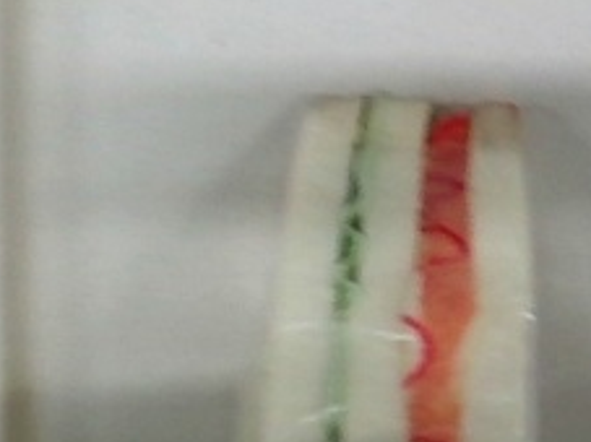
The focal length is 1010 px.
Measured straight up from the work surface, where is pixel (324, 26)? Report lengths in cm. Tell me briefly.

Its height is 0 cm.

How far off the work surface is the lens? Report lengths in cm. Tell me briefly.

It's 23 cm up.

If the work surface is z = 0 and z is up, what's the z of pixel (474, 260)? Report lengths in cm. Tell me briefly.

Its height is 6 cm.

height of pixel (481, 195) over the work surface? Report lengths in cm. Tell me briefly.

It's 4 cm up.

